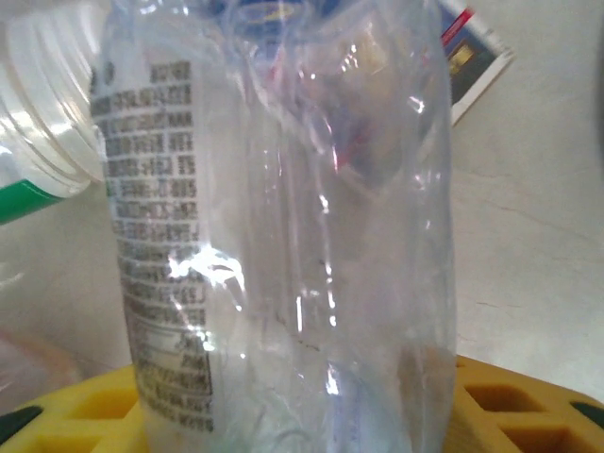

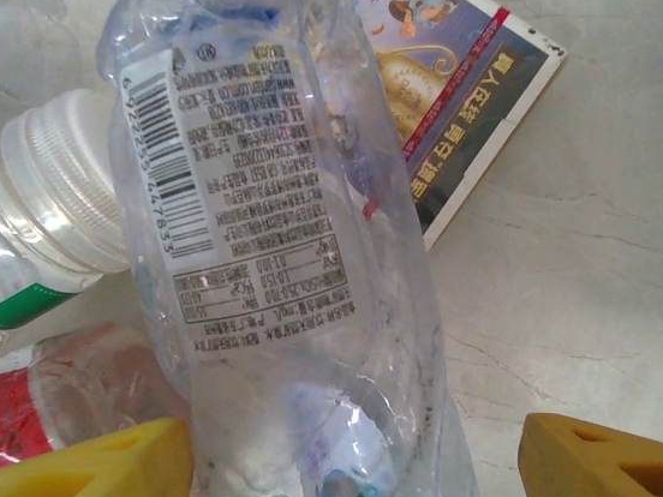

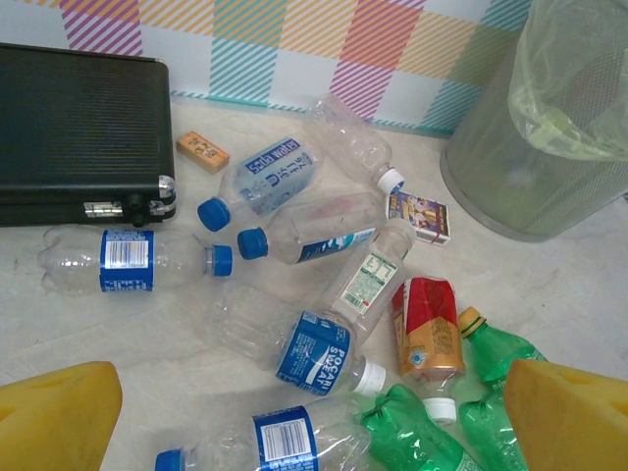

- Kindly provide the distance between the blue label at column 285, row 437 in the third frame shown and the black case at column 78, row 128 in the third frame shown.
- 13.2in
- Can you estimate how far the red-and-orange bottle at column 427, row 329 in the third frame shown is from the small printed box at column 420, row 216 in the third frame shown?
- 7.0in
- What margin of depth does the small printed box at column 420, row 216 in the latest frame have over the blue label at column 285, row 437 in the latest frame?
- 8.5in
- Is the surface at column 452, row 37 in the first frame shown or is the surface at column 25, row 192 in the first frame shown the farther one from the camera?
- The surface at column 452, row 37 in the first frame shown
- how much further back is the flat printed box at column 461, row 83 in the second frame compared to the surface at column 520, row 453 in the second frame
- 0.9in
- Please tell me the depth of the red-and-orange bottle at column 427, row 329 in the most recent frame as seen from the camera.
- 14.1in
